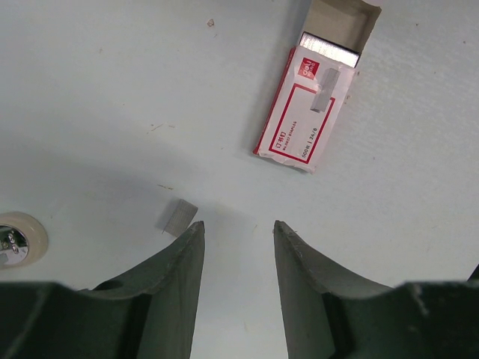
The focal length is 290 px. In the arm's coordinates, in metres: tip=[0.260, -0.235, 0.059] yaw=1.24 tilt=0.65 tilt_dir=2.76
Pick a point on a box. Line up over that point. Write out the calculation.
Box: at (319, 71)
Spot straight below the gripper: (236, 193)
Offset right in the image ≈ 0.047 m
Offset up in the image ≈ 0.074 m
Image right, in the arm's axes = (cos(yaw), sin(yaw)) = (cos(1.24), sin(1.24)) = (0.325, 0.946)
Image up, in the arm's axes = (-sin(yaw), cos(yaw)) = (-0.946, 0.325)
Move = offset right × image right + offset up × image up = 0.047 × (0.325, 0.946) + 0.074 × (-0.946, 0.325) = (-0.055, 0.069) m
New position = tip + move = (0.260, -0.235) + (-0.055, 0.069) = (0.205, -0.166) m
Length of the move = √((-0.055)² + 0.069²) = 0.088 m
Lined up to begin with (within 0.02 m)? 0.088 ≥ 0.02, so no
